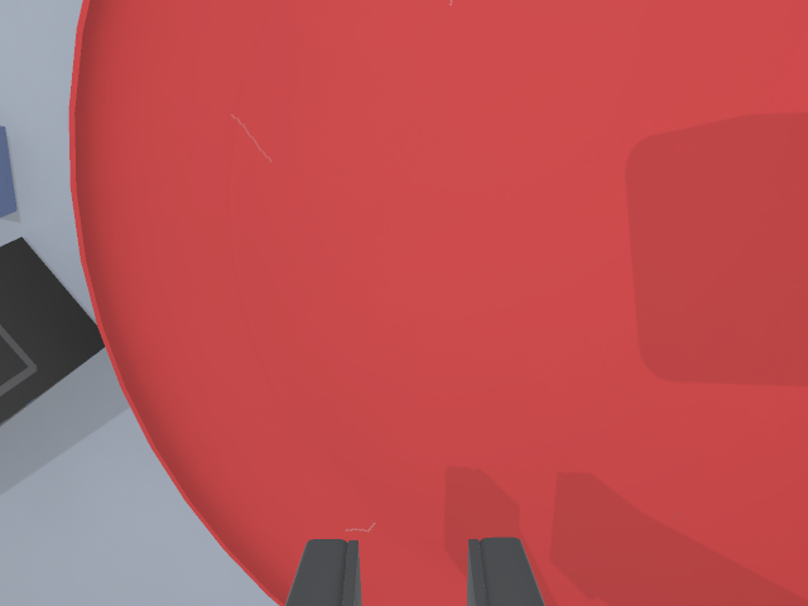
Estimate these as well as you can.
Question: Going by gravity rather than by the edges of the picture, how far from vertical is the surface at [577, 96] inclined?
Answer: 90 deg

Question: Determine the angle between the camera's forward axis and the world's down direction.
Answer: 29 deg

